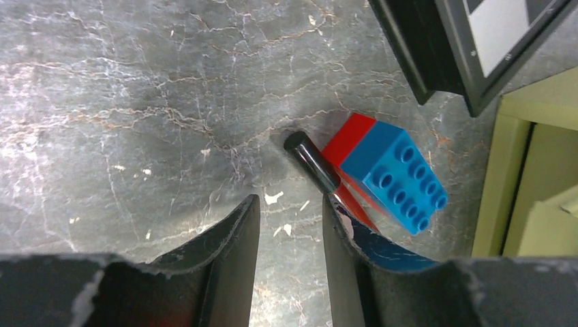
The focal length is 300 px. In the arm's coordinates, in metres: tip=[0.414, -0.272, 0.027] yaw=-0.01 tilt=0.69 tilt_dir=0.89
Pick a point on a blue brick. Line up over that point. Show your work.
Blue brick: pixel (384, 165)
Going straight down, the gripper lands at: (277, 189)
Offset right in the picture ≈ 0.038 m
Offset up in the picture ≈ 0.021 m
Picture right, in the arm's axes = (cos(yaw), sin(yaw)) = (cos(-0.01), sin(-0.01)) = (1.000, -0.010)
Picture up, in the arm's axes = (-sin(yaw), cos(yaw)) = (0.010, 1.000)
Move = offset right * picture right + offset up * picture up = 0.038 * (1.000, -0.010) + 0.021 * (0.010, 1.000) = (0.038, 0.021) m
Target = tip + move = (0.414, -0.272) + (0.038, 0.021) = (0.452, -0.251) m
Length of the move = sqrt(0.038^2 + 0.021^2) = 0.043 m
Lined up to begin with (within 0.02 m)? 0.043 >= 0.02, so no
